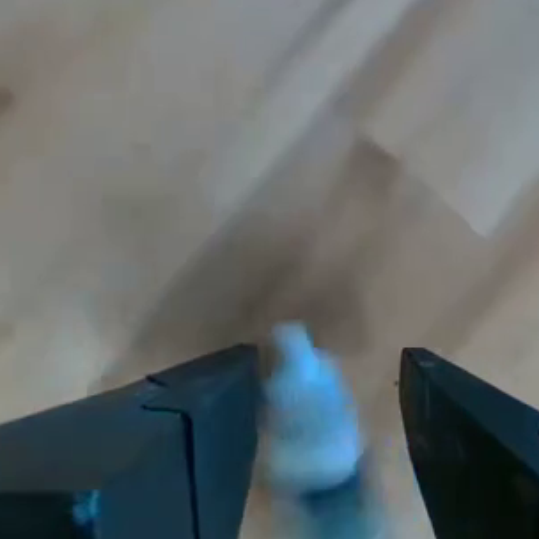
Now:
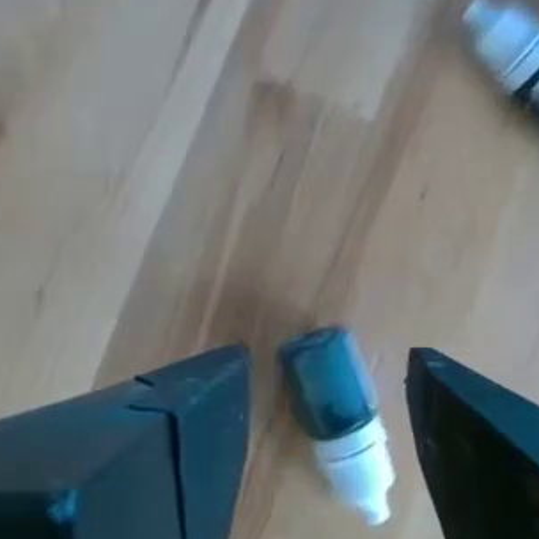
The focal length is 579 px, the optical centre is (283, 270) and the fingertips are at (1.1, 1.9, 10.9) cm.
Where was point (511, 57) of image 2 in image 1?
out of view
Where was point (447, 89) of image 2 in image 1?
out of view
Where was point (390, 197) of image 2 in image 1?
[475, 340]
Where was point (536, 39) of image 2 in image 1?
out of view
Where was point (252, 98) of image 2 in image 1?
[351, 156]
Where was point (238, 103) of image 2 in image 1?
[332, 157]
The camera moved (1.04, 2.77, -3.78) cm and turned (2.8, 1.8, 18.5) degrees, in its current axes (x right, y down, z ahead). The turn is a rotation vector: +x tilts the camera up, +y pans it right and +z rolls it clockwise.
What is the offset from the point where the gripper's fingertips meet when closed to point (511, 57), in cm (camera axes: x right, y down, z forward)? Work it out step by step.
Same point in image 1: out of view, so can't triangulate
Estimated depth ≈ 15.4 cm
Right of the camera = (x − centre x) × depth / focal length = (511 − 283) × 15.4 / 579 = 6.1 cm
Down from the camera = (y − centre y) × depth / focal length = (57 − 270) × 15.4 / 579 = -5.7 cm
From the fingertips = (right, down, depth) − fingertips = (6.1, -5.7, 15.4) − (1.1, 1.9, 10.9) = (5.0, -7.6, 4.5) cm
Would closing now pinch that exact spot? no
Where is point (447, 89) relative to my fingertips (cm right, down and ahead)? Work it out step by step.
Same point in image 1: out of view, so can't triangulate
Estimated depth ≈ 16.5 cm
Right of the camera = (x − centre x) × depth / focal length = (447 − 283) × 16.5 / 579 = 4.7 cm
Down from the camera = (y − centre y) × depth / focal length = (89 − 270) × 16.5 / 579 = -5.2 cm
From the fingertips = (right, down, depth) − fingertips = (4.7, -5.2, 16.5) − (1.1, 1.9, 10.9) = (3.6, -7.1, 5.6) cm
Would closing now pinch that exact spot? no
